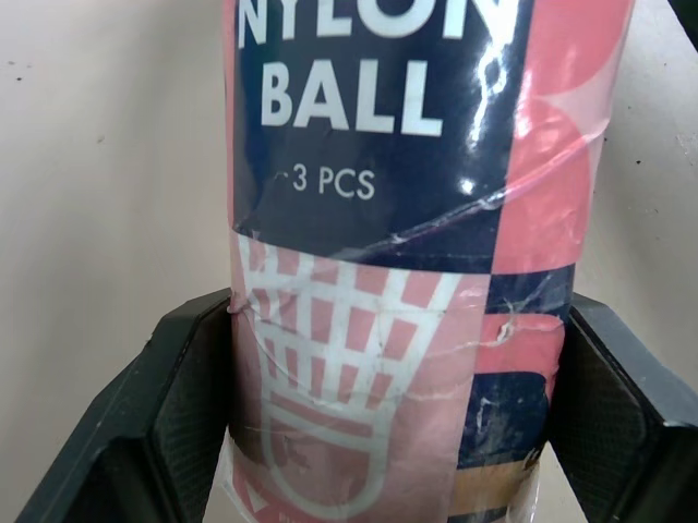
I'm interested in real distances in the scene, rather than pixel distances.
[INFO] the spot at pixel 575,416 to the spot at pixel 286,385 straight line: 4.8 cm
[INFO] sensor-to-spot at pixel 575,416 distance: 7.1 cm
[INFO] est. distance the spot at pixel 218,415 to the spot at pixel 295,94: 5.7 cm
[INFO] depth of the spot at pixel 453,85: 5.5 cm
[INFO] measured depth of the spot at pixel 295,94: 6.1 cm
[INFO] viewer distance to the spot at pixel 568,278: 6.6 cm
